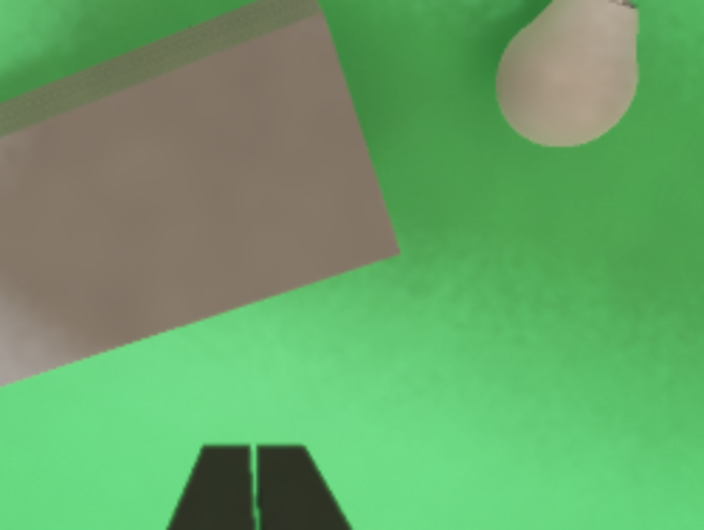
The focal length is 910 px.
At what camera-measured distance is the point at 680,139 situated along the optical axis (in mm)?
183

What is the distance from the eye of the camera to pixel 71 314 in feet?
0.45

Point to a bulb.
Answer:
[581,43]

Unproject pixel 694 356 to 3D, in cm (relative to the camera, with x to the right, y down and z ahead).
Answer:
(7.0, 1.9, 20.2)

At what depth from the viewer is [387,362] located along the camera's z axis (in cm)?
19.6

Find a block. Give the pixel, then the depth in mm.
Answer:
[136,195], 132 mm

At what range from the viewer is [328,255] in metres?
0.14

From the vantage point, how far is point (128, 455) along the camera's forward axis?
0.20 meters

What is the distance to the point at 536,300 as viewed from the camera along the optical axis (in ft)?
0.63

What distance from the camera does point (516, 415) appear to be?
0.20 m

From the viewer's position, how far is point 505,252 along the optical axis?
0.19 metres
